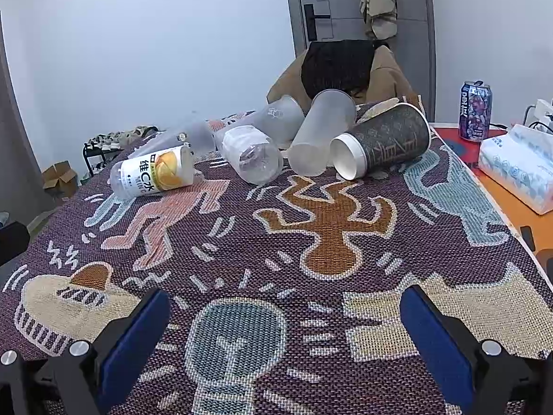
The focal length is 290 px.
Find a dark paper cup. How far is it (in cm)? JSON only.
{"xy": [394, 137], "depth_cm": 36.6}
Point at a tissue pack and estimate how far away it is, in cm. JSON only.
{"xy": [523, 160], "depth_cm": 29.0}
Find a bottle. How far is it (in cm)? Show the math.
Pixel: (247, 148)
Edges: (234, 169), (270, 138)
Size in pixels = sqrt((270 - 234)**2 + (169 - 138)**2) = 48 px
Actual size ~ 6.4 cm
Distance = focal length * actual size / size in pixels = 290 * 6.4 / 48 = 38.7 cm
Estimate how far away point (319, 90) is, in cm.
103.6
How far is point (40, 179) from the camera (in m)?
2.072
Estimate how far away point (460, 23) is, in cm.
108.3
